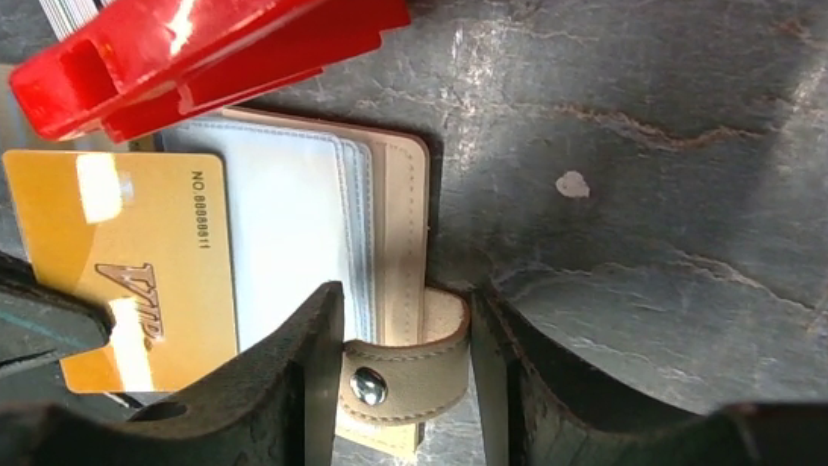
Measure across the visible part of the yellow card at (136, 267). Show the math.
Real size ~ 5.4 cm
Edges: (36, 275), (230, 260)
Size in pixels = sqrt((230 - 36)**2 + (275 - 260)**2) = 195 px
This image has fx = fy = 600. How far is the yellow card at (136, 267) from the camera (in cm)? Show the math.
Distance = focal length * real size / size in pixels = 600 * 5.4 / 195 = 16.6 cm
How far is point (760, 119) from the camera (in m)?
0.11
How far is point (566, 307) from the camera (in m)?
0.14
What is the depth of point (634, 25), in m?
0.11
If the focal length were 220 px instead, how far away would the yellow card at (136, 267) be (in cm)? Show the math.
Distance = focal length * real size / size in pixels = 220 * 5.4 / 195 = 6.1 cm
